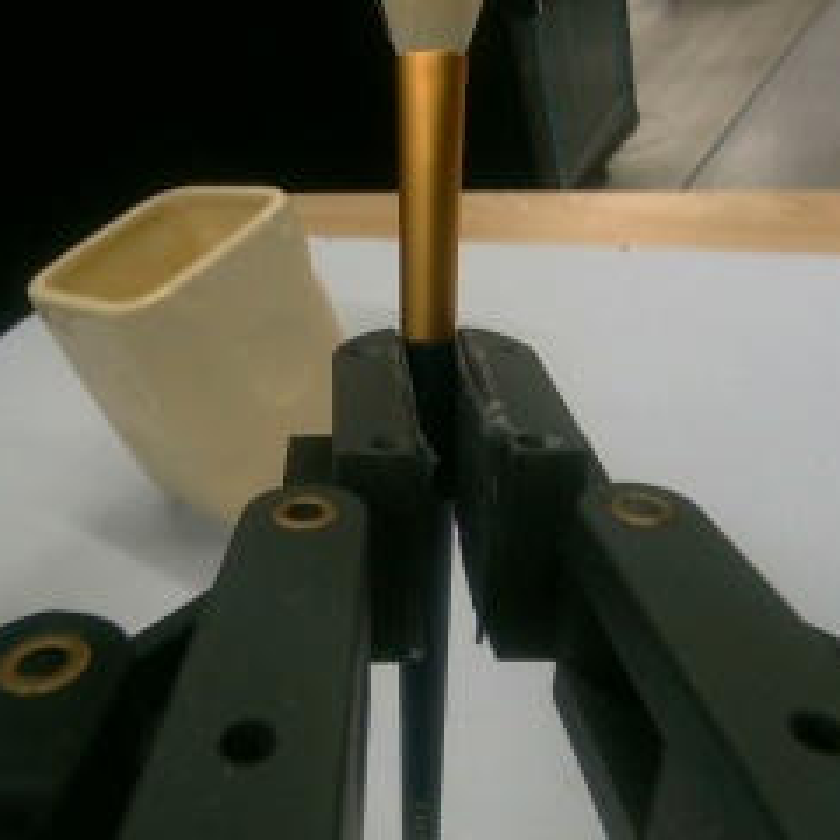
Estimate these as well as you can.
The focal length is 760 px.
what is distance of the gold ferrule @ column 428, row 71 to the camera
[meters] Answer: roughly 0.083 meters
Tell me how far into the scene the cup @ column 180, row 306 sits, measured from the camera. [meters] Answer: roughly 0.242 meters
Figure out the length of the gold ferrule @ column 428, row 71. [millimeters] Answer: roughly 31 millimeters
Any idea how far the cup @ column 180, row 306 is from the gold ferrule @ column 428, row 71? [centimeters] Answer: roughly 17.3 centimeters
